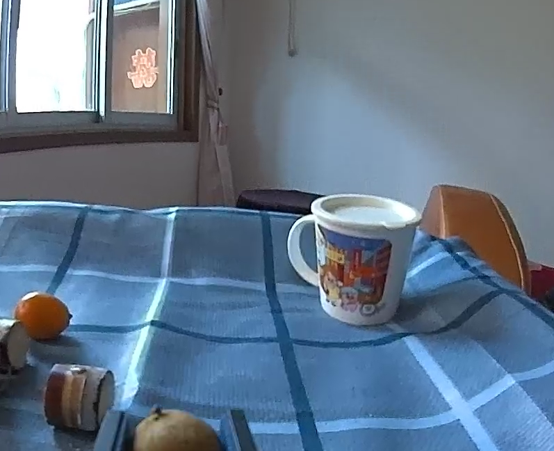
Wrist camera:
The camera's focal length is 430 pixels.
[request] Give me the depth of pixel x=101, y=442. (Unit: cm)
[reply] 8.7 centimetres
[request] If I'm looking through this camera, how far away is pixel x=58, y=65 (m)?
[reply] 1.640 metres
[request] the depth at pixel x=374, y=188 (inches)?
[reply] 99.2 inches
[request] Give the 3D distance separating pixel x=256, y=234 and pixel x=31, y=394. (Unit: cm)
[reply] 29.7 centimetres
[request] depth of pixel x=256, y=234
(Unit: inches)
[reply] 18.1 inches
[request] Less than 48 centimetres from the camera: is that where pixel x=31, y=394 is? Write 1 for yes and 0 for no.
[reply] 1
